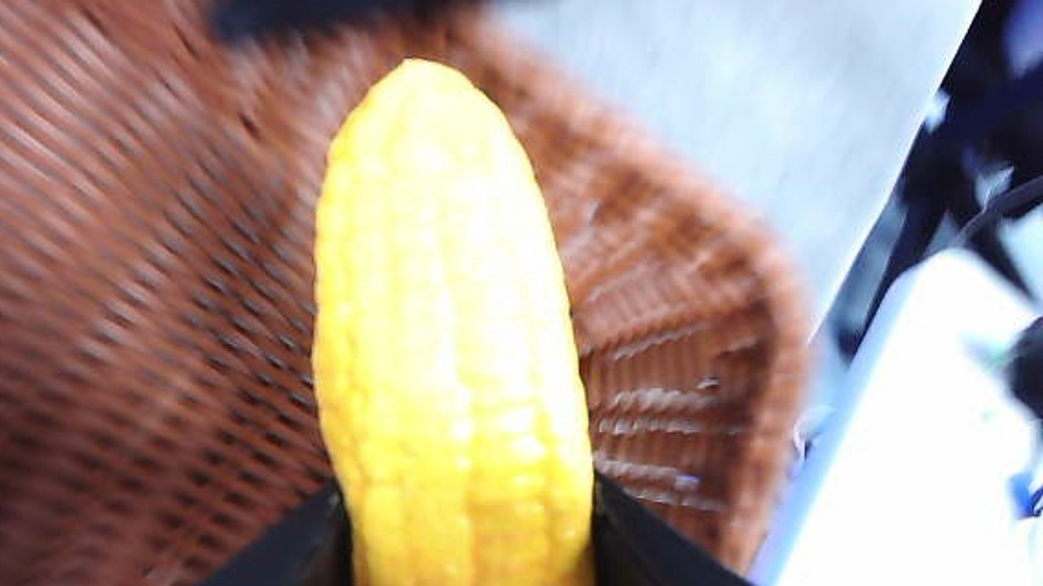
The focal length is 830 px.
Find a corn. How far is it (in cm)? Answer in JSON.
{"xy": [448, 440], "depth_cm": 10.0}
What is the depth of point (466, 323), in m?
0.103
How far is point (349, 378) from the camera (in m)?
0.106
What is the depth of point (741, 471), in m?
0.216
